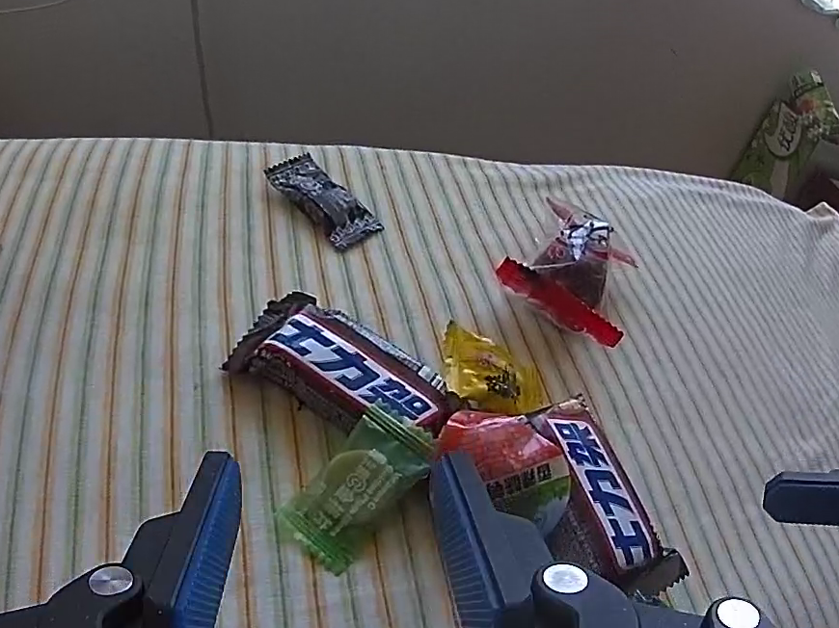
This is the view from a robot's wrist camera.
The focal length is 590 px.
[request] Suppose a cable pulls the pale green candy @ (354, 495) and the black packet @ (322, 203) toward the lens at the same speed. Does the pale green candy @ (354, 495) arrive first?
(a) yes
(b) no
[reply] a
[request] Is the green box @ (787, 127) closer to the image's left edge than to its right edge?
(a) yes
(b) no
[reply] b
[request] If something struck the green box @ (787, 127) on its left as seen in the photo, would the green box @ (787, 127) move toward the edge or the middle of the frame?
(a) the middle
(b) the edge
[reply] b
